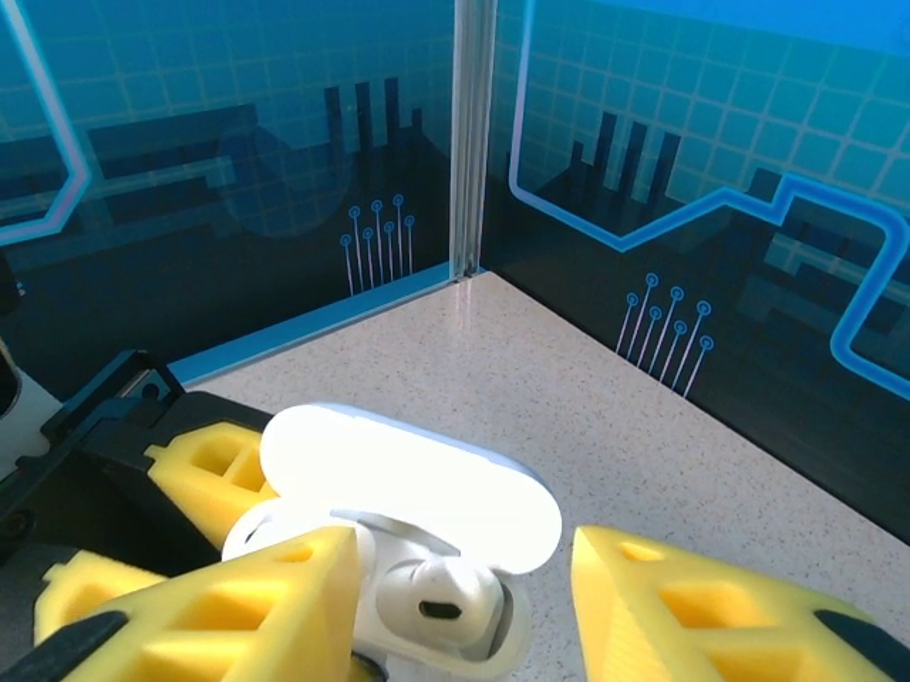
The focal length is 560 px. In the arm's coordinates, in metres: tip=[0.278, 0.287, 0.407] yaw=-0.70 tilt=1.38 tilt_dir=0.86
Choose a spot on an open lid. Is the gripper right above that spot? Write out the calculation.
Open lid: pixel (413, 490)
Going straight down, the gripper lands at: (462, 582)
Offset right in the picture ≈ -0.009 m
Offset up in the picture ≈ 0.014 m
Picture right, in the arm's axes = (cos(yaw), sin(yaw)) = (cos(-0.70), sin(-0.70)) = (0.765, -0.644)
Picture up, in the arm's axes = (-sin(yaw), cos(yaw)) = (0.644, 0.765)
Move = offset right * picture right + offset up * picture up = -0.009 * (0.765, -0.644) + 0.014 * (0.644, 0.765) = (0.002, 0.017) m
Goal = tip + move = (0.278, 0.287) + (0.002, 0.017) = (0.280, 0.304) m
Length of the move = sqrt(0.002^2 + 0.017^2) = 0.017 m
Lined up (within 0.02 m)? 0.017 < 0.02, so yes
